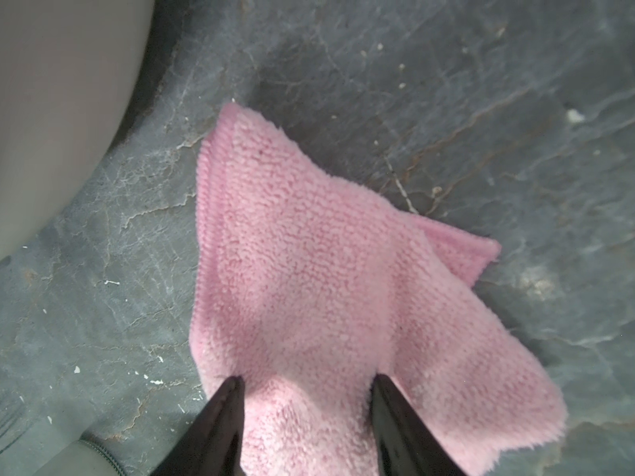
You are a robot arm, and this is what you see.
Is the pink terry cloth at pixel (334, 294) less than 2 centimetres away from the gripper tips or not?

no

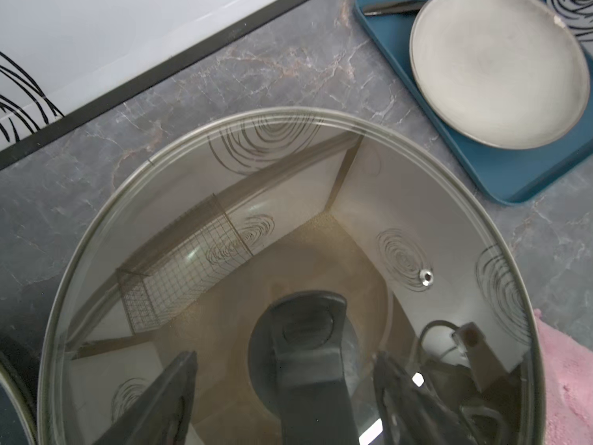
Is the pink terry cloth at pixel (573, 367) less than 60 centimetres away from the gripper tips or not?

yes

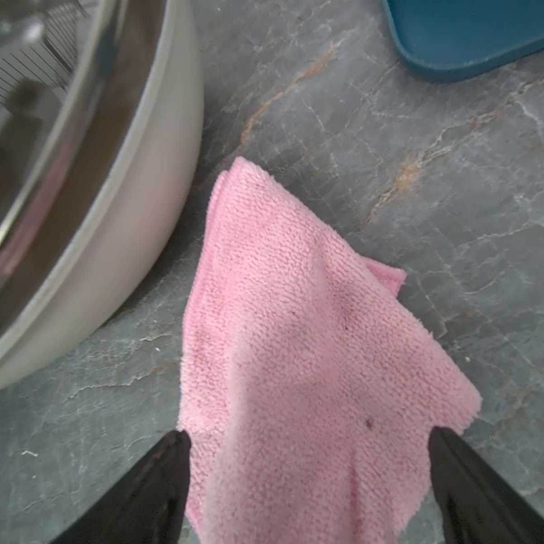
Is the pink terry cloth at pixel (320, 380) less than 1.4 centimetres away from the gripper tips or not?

no

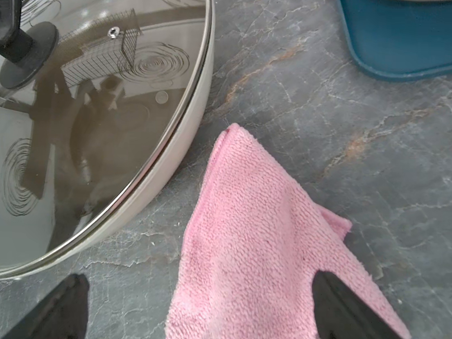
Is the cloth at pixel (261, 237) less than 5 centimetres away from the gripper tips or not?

no

